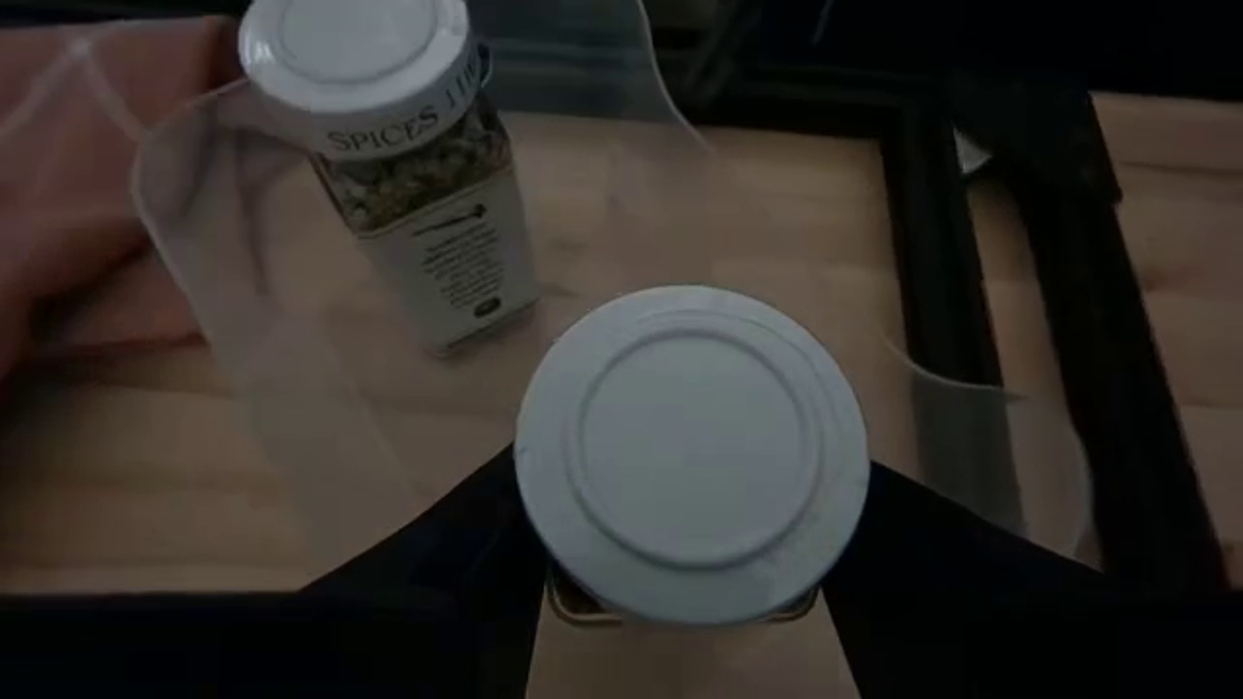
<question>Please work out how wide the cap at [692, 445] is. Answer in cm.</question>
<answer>4.5 centimetres</answer>
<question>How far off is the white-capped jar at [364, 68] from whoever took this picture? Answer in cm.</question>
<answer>12.3 centimetres</answer>
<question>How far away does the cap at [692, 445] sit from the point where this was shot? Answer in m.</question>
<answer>0.079 metres</answer>
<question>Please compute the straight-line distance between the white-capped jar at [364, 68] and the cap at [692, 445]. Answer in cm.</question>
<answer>9.9 centimetres</answer>
